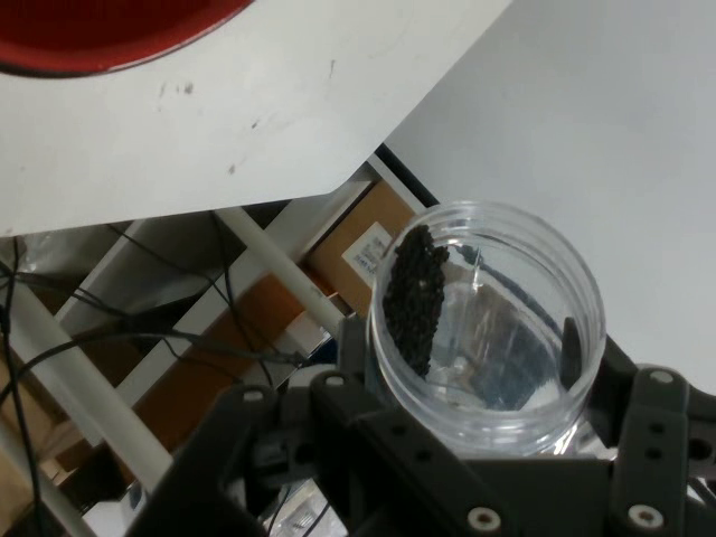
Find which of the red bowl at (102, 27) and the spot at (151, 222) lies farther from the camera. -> spot at (151, 222)
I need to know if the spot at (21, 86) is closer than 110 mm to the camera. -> nope
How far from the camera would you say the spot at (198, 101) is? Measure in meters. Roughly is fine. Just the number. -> 0.38
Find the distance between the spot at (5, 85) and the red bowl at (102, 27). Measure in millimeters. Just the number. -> 92
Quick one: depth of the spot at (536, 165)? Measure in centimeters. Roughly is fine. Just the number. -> 101
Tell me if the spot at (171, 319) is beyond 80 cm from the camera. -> yep
